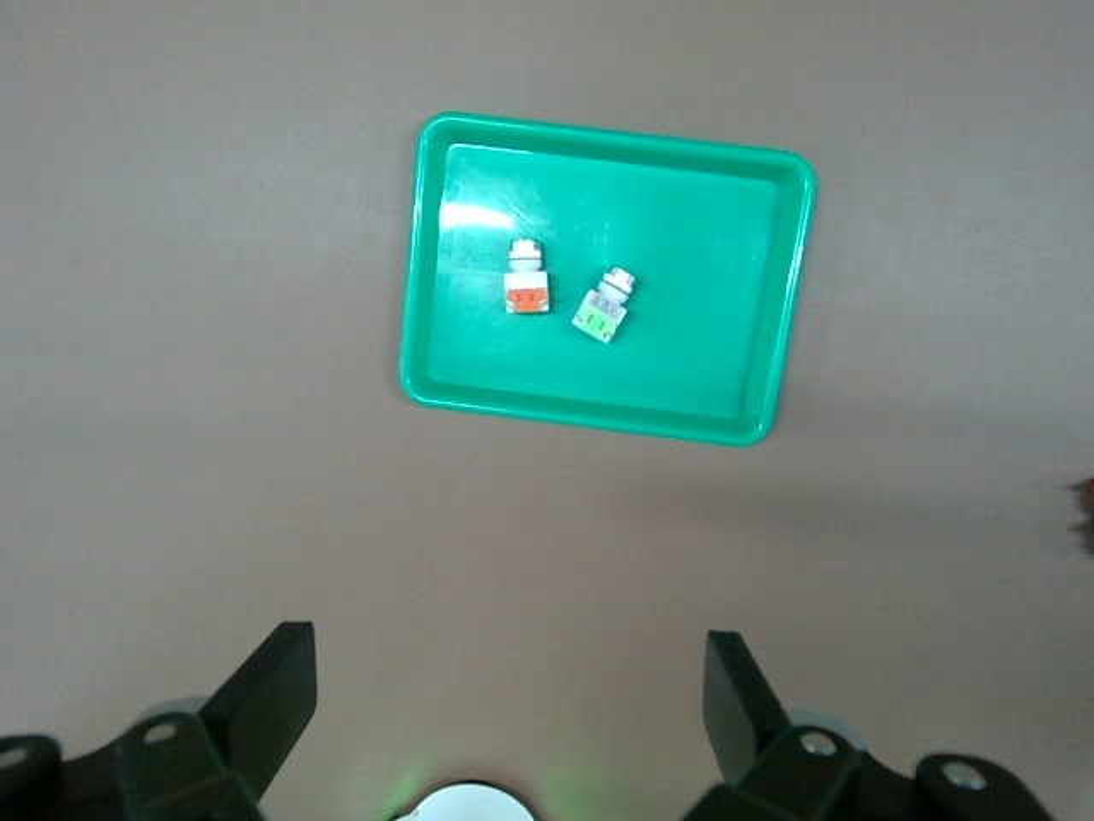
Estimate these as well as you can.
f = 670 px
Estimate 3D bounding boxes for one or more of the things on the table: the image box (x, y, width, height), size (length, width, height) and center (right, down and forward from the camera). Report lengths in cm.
1. green plastic tray: [400, 113, 415, 332]; [33.4, 25.1, 2.2]; [4.6, -11.2, 58.7] cm

